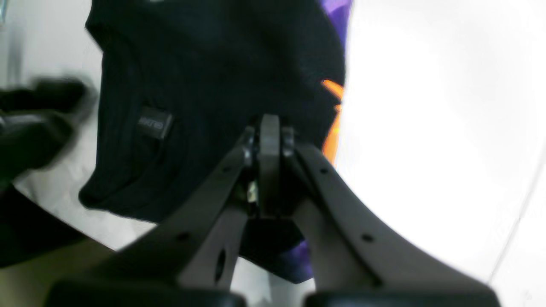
Prompt: For this image, determine the depth of the T-shirt at (205, 85). Report lengths in millimetres.
Response: 211 millimetres.

Prompt: Can you tell me whether the small label at (154, 123) or the spot at (535, 270) is closer to the camera?
Response: The spot at (535, 270).

Prompt: I want the one farther from the camera, the spot at (515, 57) or the spot at (126, 55).
Response: The spot at (126, 55).

